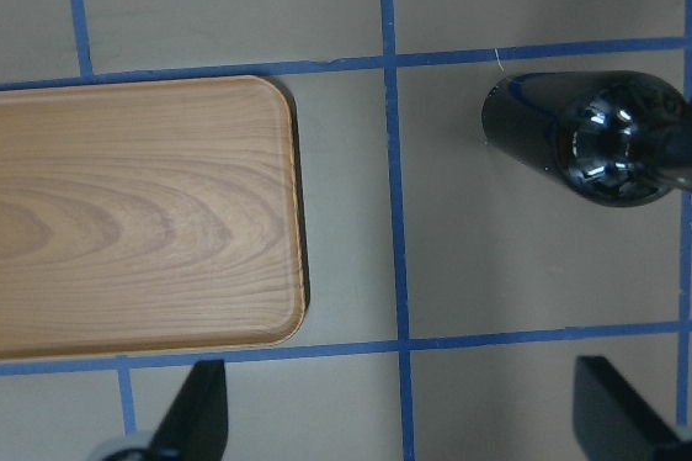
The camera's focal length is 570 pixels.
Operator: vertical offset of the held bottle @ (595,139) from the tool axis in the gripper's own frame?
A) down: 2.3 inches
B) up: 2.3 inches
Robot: B
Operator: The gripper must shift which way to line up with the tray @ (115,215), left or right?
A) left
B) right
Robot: A
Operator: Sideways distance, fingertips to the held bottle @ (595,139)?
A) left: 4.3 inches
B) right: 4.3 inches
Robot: B
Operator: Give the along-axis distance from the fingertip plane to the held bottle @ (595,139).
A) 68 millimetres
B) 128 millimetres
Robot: B
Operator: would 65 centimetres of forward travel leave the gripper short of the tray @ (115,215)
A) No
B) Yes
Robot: A
